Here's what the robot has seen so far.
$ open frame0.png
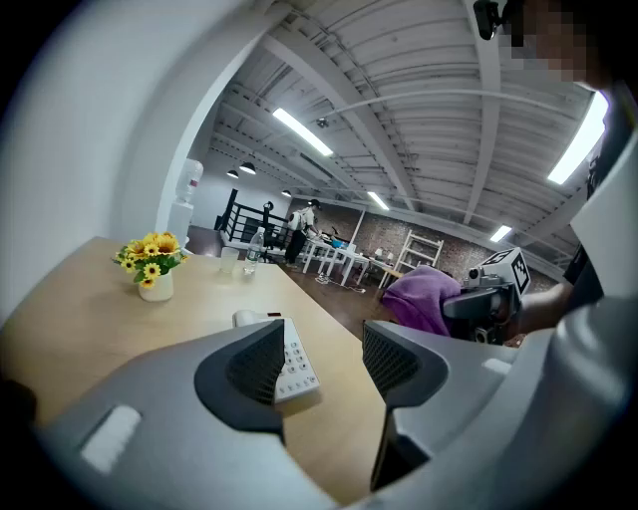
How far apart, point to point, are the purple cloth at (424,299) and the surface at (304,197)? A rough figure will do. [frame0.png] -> Roughly 6.0m.
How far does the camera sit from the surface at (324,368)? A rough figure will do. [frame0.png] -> Its depth is about 0.3m.
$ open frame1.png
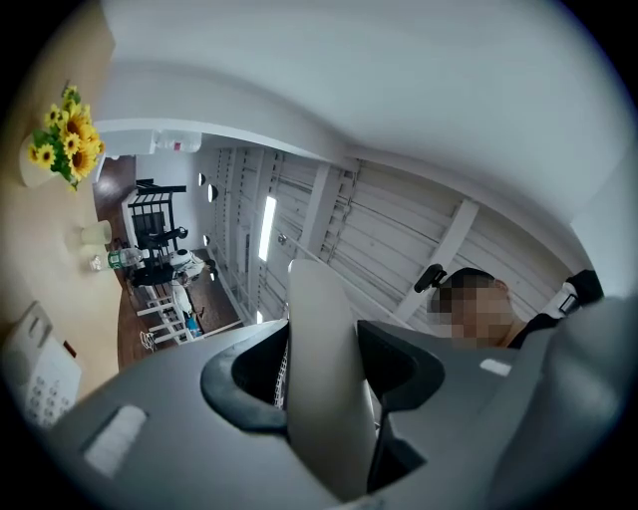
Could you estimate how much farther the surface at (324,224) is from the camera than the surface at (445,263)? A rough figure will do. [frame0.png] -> Close to 2.5m.
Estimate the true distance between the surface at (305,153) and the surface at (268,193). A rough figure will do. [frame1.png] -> Somewhere around 2.3m.
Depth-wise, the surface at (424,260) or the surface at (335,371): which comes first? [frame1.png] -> The surface at (335,371), by the look of it.
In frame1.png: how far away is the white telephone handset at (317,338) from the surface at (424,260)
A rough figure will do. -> approx 1.9m
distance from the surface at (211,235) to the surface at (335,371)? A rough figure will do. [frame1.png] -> The distance is about 6.9m.
